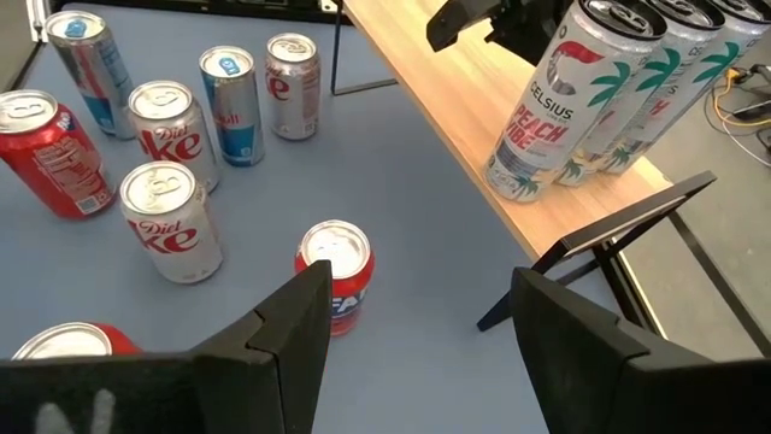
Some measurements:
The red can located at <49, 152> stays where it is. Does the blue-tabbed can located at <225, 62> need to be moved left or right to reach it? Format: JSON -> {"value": "left"}
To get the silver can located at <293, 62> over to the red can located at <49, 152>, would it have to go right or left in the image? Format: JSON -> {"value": "left"}
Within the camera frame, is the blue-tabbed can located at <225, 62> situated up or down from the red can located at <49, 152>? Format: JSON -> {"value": "up"}
